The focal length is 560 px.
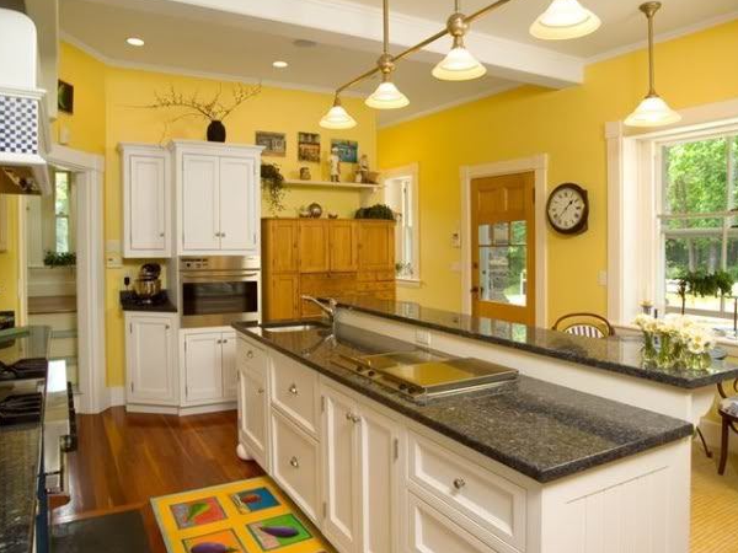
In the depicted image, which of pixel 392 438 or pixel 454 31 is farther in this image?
pixel 454 31

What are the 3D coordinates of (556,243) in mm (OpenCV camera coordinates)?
(1646, -286, 4892)

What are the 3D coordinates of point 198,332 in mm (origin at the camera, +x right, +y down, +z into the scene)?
(-1410, 464, 4611)

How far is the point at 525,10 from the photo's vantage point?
3607mm

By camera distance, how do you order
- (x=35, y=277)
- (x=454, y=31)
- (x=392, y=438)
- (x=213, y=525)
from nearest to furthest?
(x=392, y=438) → (x=454, y=31) → (x=213, y=525) → (x=35, y=277)

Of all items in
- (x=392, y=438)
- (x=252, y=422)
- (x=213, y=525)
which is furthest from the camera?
(x=252, y=422)

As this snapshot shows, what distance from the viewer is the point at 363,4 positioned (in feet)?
11.5

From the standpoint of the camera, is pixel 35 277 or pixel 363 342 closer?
pixel 363 342

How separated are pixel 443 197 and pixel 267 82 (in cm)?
222

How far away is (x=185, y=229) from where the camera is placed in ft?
15.0

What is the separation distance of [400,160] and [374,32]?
3.38 m

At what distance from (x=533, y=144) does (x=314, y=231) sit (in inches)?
84.4

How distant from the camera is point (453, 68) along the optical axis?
2.45m

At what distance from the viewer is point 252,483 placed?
3.25 metres

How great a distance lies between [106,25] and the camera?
3912mm

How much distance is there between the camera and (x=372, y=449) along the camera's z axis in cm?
205

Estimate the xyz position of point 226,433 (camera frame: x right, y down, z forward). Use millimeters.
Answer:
(-1067, 1178, 4177)

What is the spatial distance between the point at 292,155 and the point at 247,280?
1.41 meters

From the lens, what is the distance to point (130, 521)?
279 cm

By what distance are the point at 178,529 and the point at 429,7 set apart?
11.0 ft

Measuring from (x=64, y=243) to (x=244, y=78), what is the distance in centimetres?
412

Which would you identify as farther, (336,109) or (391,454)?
(336,109)

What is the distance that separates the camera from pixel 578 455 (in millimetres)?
1385
